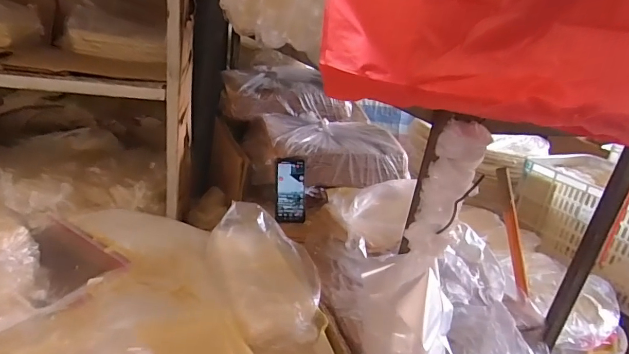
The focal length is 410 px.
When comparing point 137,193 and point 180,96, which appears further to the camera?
point 137,193

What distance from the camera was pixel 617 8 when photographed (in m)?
0.343

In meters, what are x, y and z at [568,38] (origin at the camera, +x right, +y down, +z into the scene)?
(0.212, -0.115, 0.349)

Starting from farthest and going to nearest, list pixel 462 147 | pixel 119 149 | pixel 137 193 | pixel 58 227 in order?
pixel 119 149 > pixel 137 193 > pixel 58 227 > pixel 462 147

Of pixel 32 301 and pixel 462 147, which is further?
pixel 32 301

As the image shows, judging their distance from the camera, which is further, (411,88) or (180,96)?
(180,96)

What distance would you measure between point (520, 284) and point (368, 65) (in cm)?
71.8

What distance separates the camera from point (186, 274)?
82.3 cm

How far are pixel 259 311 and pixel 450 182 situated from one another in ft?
1.273

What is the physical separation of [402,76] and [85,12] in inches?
39.52

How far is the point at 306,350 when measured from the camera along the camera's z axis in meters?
0.663

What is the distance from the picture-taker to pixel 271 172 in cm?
102.1

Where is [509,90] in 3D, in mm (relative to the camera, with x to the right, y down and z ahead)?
(161, -72, 344)

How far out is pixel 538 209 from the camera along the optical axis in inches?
64.54

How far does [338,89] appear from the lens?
0.402m

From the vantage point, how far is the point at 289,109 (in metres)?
1.329

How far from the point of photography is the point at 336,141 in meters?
1.155

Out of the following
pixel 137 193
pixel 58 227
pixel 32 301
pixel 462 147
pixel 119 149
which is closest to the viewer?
pixel 462 147

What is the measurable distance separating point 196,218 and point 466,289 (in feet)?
2.278

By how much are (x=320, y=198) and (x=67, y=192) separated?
2.045ft

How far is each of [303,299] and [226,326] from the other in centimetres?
13.6

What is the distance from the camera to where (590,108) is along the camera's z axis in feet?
1.073

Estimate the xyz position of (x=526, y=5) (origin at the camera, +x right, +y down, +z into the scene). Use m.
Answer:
(0.177, -0.143, 0.349)
